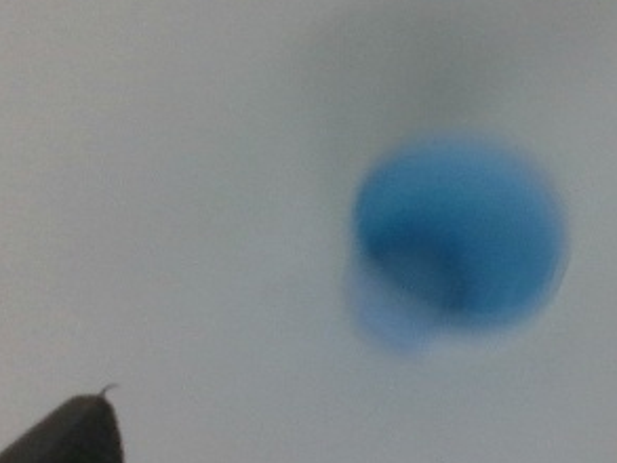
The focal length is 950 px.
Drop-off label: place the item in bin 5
Question: depth from camera for the point at pixel <458, 238>
Give it in cm. Answer in a sentence.
Answer: The camera sees the point at pixel <458, 238> at a depth of 37.9 centimetres.

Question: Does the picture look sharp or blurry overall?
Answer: Blurry

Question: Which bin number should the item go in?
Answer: Bin 5

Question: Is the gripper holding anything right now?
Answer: No, nothing can be seen in its grip.

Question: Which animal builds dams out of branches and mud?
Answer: The beaver

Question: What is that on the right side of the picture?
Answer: It's a blurry, round blue object, too out of focus to name for sure.

Question: Distance from the spot at pixel <420, 232> to the spot at pixel <337, 381> in cm? Answer in a sentence.
Answer: As the crow flies, the spot at pixel <337, 381> to the spot at pixel <420, 232> is 6.8 centimetres.

